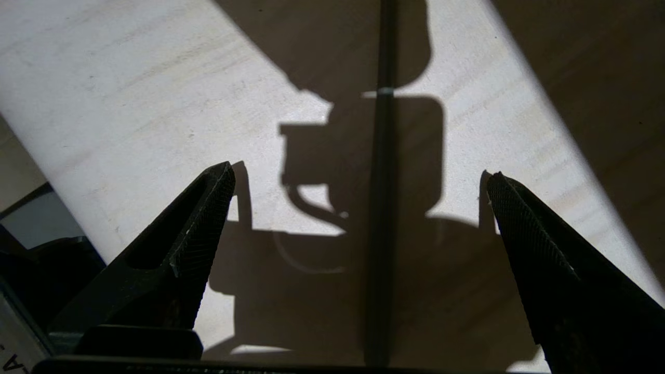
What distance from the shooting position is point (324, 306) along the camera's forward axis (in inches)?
5.26

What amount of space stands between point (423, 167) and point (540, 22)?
0.216ft

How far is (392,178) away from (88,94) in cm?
12.3

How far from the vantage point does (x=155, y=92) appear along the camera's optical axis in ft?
0.422

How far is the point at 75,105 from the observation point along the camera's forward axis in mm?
131

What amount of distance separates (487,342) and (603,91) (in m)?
0.104

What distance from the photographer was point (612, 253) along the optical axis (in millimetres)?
127

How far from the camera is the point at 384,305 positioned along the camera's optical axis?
5.19 inches

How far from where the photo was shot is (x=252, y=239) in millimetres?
133

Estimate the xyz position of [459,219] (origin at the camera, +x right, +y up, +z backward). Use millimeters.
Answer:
(47, -13, -128)

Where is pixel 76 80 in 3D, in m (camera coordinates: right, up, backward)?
(-0.101, 0.041, -0.130)

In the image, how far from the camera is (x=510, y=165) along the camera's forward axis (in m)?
0.125

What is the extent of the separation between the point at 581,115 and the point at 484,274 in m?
0.068

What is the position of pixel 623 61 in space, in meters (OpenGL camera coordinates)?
(0.104, 0.045, -0.120)

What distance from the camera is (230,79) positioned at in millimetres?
127

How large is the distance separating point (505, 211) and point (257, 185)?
0.288 feet

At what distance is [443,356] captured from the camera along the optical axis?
5.24 inches

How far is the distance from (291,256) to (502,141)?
9.1cm
